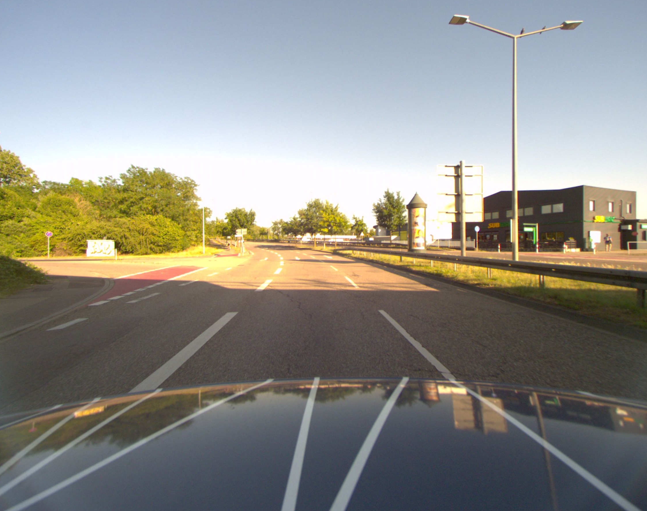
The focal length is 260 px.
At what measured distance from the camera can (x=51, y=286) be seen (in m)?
10.4

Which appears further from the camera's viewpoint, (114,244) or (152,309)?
(114,244)

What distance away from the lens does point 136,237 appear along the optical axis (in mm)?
34058

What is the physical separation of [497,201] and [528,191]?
4.20 metres

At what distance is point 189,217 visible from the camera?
43278mm

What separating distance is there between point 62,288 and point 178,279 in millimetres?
4178

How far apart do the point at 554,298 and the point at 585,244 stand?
3398cm

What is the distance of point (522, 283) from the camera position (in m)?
8.32

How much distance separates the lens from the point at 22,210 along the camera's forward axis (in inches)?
1286

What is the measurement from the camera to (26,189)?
176ft

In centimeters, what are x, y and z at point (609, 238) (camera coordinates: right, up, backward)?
(2976, 175, -2814)

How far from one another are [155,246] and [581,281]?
136 ft

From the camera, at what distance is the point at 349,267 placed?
56.5 feet

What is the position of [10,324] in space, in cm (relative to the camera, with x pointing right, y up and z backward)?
(-695, -153, -571)

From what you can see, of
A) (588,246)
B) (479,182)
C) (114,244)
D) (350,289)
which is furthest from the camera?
(114,244)

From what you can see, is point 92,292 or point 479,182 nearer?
point 92,292

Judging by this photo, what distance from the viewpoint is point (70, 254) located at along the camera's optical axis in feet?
107

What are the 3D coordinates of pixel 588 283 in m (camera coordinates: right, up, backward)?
(5.14, -0.53, -5.27)

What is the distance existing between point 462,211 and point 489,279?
620 centimetres

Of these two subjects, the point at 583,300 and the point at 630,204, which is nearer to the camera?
the point at 583,300

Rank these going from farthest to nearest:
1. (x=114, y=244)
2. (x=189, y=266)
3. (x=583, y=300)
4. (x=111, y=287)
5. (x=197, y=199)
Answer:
(x=197, y=199), (x=114, y=244), (x=189, y=266), (x=111, y=287), (x=583, y=300)

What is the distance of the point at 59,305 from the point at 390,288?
10.2 m

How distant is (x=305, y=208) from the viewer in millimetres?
52228
